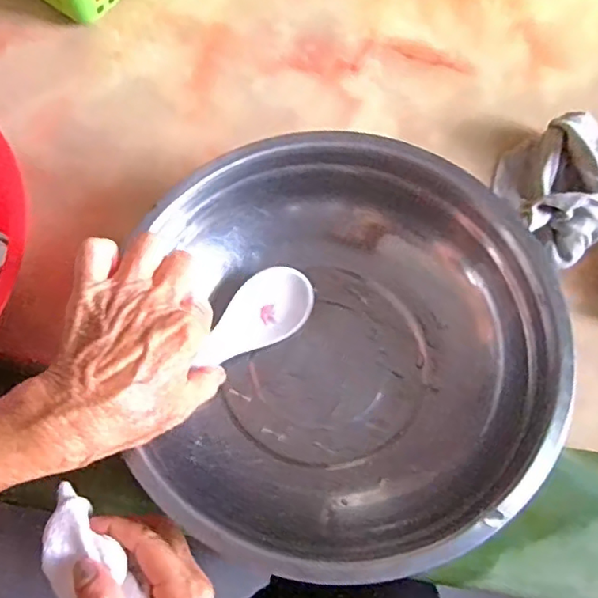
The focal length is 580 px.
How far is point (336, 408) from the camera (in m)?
0.328
